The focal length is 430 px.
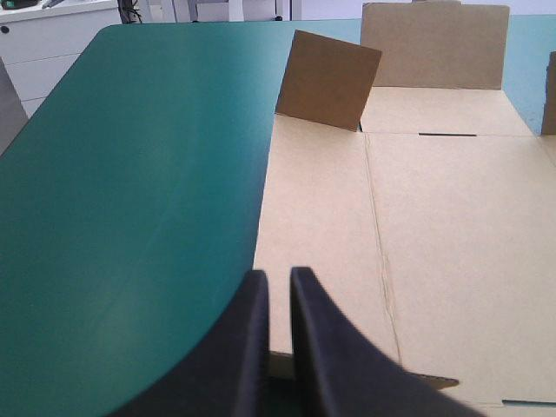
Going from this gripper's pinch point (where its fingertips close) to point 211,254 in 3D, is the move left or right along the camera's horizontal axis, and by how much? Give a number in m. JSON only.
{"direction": "left", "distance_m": 0.052}

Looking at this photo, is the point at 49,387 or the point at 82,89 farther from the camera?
the point at 82,89

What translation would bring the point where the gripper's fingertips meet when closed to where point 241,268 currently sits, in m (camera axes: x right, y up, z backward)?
(-0.027, -0.031, -0.212)

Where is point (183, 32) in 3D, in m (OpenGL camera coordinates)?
(-0.144, 0.244, -0.681)

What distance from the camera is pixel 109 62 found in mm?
606

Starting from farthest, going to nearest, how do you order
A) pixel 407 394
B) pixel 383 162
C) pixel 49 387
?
pixel 383 162 > pixel 49 387 > pixel 407 394

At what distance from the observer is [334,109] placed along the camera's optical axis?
0.451 m

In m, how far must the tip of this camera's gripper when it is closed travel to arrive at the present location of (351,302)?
0.179

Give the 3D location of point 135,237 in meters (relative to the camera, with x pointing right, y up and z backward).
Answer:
(-0.115, -0.042, -0.357)

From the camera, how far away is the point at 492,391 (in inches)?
10.15

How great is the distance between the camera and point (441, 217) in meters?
0.364

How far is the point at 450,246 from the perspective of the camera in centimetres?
33.9

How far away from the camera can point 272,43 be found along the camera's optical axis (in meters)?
0.647

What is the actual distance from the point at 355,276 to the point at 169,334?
133mm

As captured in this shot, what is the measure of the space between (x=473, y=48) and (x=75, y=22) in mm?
1372

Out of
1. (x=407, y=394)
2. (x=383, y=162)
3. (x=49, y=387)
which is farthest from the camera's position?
(x=383, y=162)

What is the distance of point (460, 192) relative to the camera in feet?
1.262

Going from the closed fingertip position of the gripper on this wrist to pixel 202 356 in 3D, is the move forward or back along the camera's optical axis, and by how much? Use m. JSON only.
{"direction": "back", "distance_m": 0.044}

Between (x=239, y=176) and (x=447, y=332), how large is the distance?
0.223m

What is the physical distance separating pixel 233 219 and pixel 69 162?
18.9 cm

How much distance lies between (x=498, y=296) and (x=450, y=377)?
80 millimetres

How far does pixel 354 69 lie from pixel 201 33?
0.346 meters

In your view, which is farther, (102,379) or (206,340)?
(102,379)

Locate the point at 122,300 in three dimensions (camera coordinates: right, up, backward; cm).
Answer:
(-11.0, -8.2, -31.2)

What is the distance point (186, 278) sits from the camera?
1.065 feet

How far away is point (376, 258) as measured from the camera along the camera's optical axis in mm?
317
